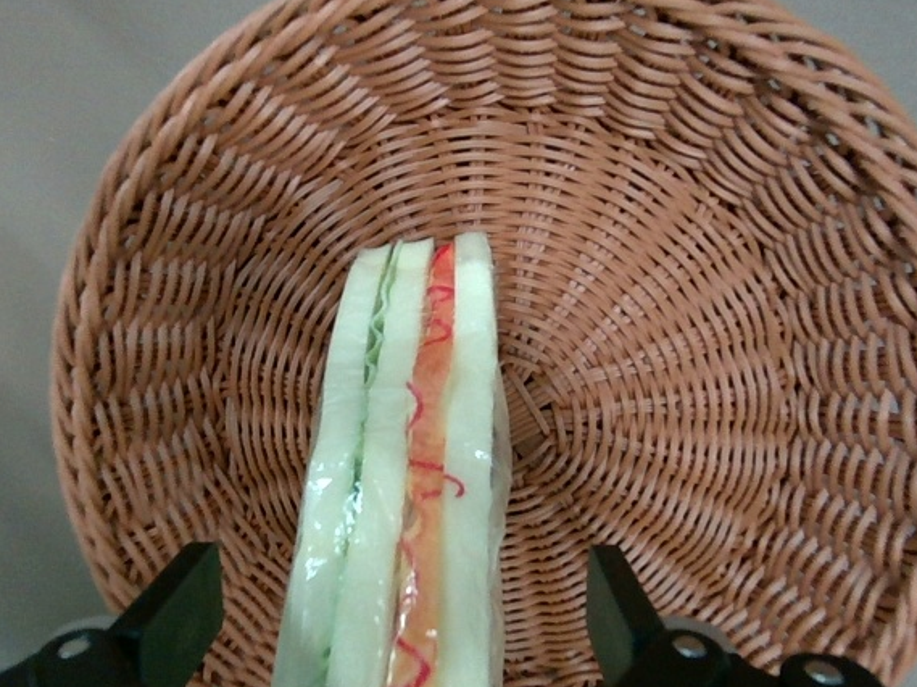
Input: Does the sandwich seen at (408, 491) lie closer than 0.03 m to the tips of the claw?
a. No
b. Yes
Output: b
